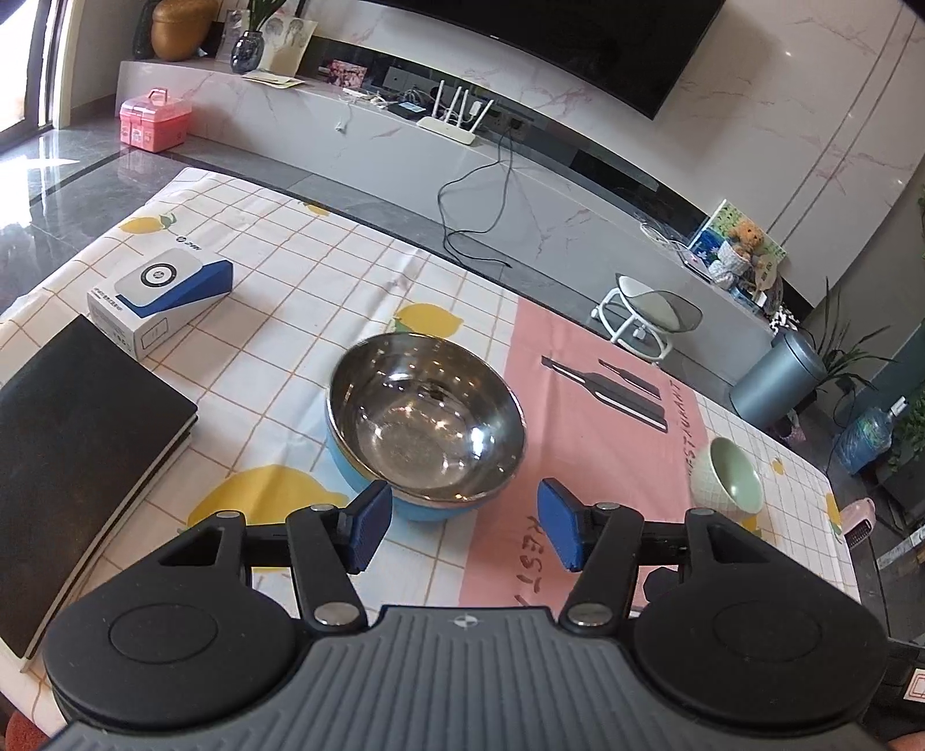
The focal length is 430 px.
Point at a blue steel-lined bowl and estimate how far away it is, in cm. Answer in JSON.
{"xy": [419, 415], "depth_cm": 28.3}
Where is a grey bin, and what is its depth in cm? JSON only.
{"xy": [775, 384], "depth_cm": 133.3}
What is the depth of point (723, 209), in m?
1.370
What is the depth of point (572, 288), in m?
1.506
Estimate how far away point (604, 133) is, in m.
1.325
